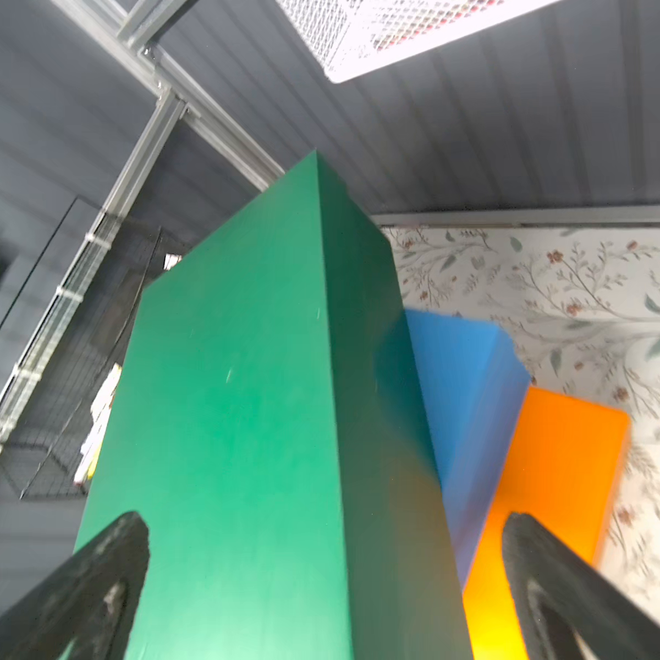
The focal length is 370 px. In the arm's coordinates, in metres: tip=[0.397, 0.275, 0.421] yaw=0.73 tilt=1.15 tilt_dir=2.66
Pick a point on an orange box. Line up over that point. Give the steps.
Orange box: at (567, 455)
Spot straight below the gripper: (582, 569)
Offset right in the image ≈ 0.028 m, ignoring height (the point only appears left of the landing spot because of the viewpoint)
Offset up in the image ≈ 0.075 m
Image right, in the arm's axes = (cos(yaw), sin(yaw)) = (cos(0.73), sin(0.73)) = (0.745, 0.667)
Image up, in the arm's axes = (-sin(yaw), cos(yaw)) = (-0.667, 0.745)
Move = offset right * image right + offset up * image up = 0.028 * (0.745, 0.667) + 0.075 * (-0.667, 0.745) = (-0.029, 0.075) m
Goal = tip + move = (0.397, 0.275) + (-0.029, 0.075) = (0.368, 0.350) m
Length of the move = sqrt((-0.029)^2 + 0.075^2) = 0.080 m
Lined up before the move (within 0.02 m)? 0.080 >= 0.02, so no
